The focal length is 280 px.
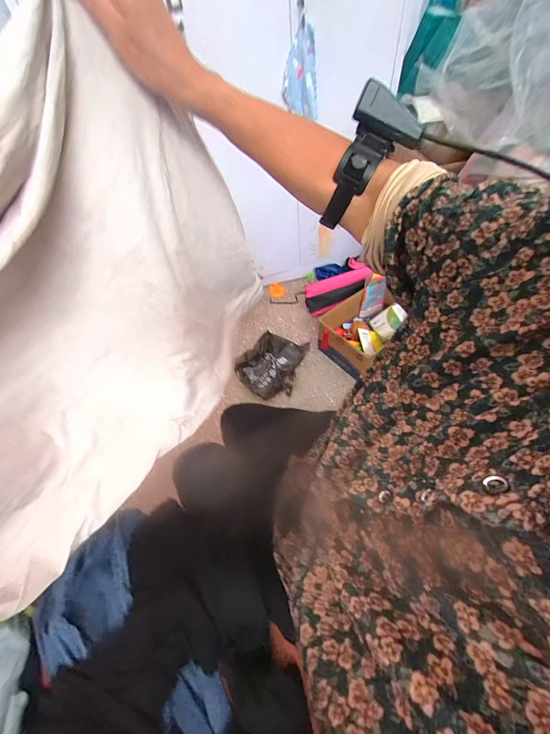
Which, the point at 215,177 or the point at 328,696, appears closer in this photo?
the point at 328,696

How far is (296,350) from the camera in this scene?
125.5 cm

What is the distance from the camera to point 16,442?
0.316 metres

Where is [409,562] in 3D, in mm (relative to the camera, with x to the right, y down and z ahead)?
(80, 116, 166)

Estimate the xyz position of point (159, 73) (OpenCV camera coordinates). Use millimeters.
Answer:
(-107, -271, 256)

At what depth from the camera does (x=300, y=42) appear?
814 mm

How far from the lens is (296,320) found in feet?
4.480

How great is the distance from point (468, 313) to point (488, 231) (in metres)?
0.058

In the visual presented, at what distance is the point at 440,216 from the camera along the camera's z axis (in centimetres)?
21.7

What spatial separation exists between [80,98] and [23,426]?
1.130ft

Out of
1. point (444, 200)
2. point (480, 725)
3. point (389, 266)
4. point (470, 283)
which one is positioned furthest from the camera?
point (389, 266)

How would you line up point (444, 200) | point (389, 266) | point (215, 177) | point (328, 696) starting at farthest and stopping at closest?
point (215, 177)
point (389, 266)
point (444, 200)
point (328, 696)

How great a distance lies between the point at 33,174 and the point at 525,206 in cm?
39.2

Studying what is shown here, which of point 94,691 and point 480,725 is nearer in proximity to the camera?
point 480,725

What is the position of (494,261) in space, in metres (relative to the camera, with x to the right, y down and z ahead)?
(0.151, -0.073, 0.191)

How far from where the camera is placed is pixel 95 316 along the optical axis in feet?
1.143

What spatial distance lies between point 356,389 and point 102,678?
555 mm

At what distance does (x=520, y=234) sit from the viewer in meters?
0.181

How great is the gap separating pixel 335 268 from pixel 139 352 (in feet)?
4.009

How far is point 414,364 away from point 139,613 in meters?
0.553

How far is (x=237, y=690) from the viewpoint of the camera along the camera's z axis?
1.295 feet

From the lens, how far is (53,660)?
424 mm

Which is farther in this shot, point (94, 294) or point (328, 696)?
point (94, 294)
